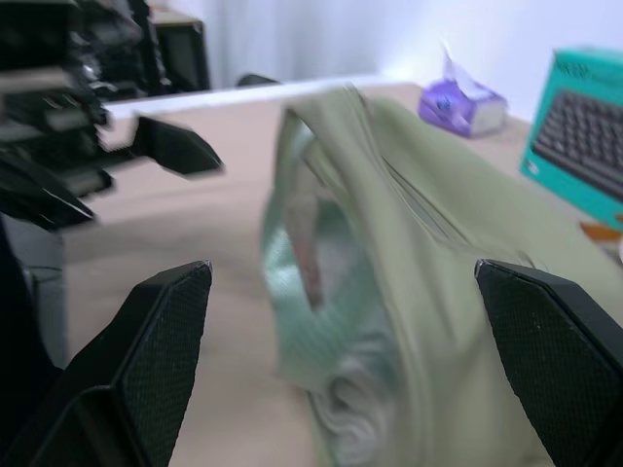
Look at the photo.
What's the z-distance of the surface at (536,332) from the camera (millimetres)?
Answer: ~77 millimetres
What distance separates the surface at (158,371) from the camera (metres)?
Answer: ~0.067 metres
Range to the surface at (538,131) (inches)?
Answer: ~19.0 inches
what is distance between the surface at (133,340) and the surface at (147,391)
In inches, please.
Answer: ~0.4 inches
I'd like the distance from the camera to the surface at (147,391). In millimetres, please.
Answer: ~63 millimetres
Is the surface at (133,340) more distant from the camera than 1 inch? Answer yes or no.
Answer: Yes
